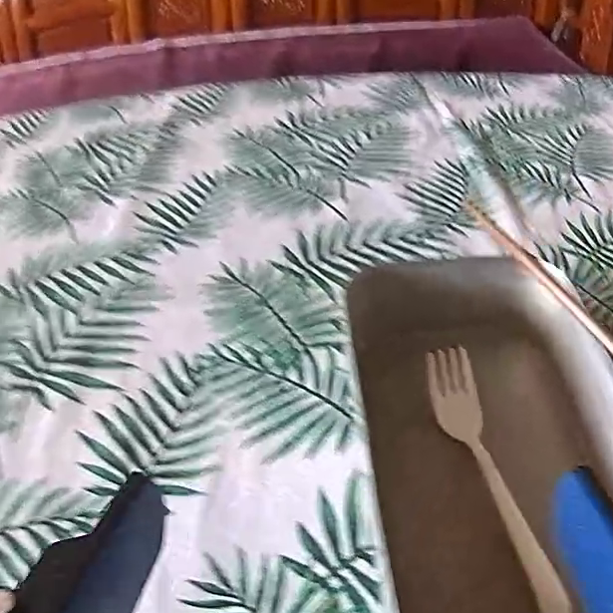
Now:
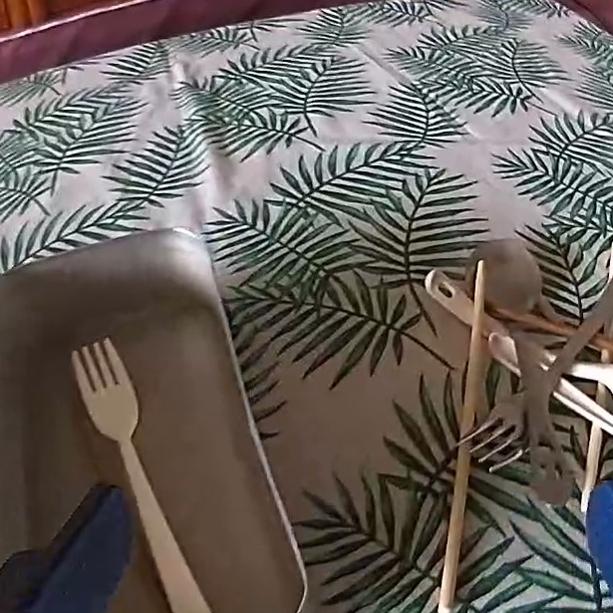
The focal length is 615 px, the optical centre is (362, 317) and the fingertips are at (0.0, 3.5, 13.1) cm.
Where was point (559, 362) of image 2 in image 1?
out of view
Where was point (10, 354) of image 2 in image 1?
[357, 346]
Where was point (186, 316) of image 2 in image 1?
[512, 339]
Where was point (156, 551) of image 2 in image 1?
[518, 544]
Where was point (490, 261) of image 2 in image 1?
out of view
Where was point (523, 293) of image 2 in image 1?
out of view
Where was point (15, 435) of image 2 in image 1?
[366, 425]
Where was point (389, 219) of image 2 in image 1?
out of view
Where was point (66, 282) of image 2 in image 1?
[415, 287]
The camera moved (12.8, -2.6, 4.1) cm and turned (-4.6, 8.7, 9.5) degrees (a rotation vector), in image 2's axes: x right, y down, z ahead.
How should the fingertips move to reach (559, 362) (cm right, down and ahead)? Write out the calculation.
Same point in image 1: out of view, so can't triangulate
Estimated depth ≈ 29.3 cm
Right of the camera ≈ 9.8 cm
Down from the camera ≈ 2.2 cm
From the fingertips = (right, down, depth) - fingertips = (9.8, 2.2, 29.3) - (0.0, 3.5, 13.1) = (9.8, -1.3, 16.2) cm
Would the fingertips close on that exact spot? no
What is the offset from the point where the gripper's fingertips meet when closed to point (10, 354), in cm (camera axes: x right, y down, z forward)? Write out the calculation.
Same point in image 1: (357, 346)
Lens distortion: too large to triangulate
Estimated depth ≈ 27.3 cm
Right of the camera ≈ -17.7 cm
Down from the camera ≈ 1.8 cm
From the fingertips = (right, down, depth) - fingertips = (-17.7, 1.8, 27.3) - (0.0, 3.5, 13.1) = (-17.7, -1.7, 14.2) cm
Would the fingertips close on that exact spot? no
